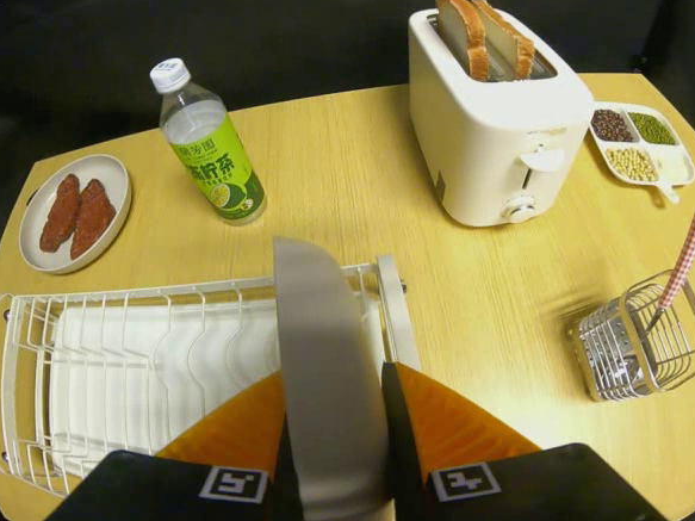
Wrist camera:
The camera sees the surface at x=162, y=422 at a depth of 302 millimetres.
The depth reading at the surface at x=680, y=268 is 216 millimetres.
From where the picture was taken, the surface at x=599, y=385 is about 264 millimetres away.
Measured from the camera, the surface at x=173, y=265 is 398 millimetres away.
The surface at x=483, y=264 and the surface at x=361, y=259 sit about 118 millimetres from each other.
